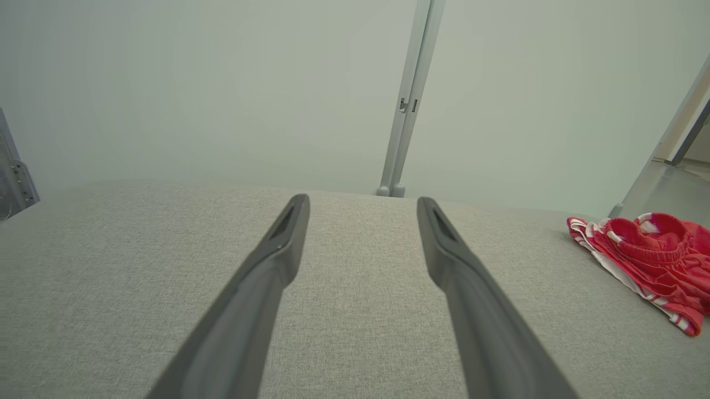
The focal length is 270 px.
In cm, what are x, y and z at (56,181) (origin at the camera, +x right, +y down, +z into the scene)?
(-77.1, -2.2, 66.0)

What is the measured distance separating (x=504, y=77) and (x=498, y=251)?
1.842 feet

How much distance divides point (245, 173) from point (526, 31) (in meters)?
0.81

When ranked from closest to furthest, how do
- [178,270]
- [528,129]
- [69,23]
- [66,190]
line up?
1. [178,270]
2. [66,190]
3. [69,23]
4. [528,129]

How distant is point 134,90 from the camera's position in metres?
0.59

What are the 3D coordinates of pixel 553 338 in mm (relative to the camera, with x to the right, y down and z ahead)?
(191, 144, 254)

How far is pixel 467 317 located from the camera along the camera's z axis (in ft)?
0.21

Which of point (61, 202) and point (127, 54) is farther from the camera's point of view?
point (127, 54)

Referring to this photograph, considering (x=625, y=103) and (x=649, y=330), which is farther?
(x=625, y=103)

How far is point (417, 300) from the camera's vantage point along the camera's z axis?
0.27 meters

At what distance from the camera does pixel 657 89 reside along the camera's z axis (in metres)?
0.81

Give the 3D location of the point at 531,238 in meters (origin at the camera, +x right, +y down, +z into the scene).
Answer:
(0.272, 0.075, 0.417)

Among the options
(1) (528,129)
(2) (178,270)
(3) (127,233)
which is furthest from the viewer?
(1) (528,129)

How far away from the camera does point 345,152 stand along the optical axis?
0.74 metres

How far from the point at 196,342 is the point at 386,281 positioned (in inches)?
9.89

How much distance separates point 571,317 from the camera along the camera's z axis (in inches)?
11.03

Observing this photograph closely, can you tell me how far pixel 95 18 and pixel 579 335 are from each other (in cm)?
94.0

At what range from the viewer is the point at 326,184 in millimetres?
777

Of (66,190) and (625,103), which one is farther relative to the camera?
(625,103)

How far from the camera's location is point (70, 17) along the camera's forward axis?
50.9 centimetres

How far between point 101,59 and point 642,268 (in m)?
1.03

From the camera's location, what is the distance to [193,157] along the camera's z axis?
0.69 metres

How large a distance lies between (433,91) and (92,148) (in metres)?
0.87
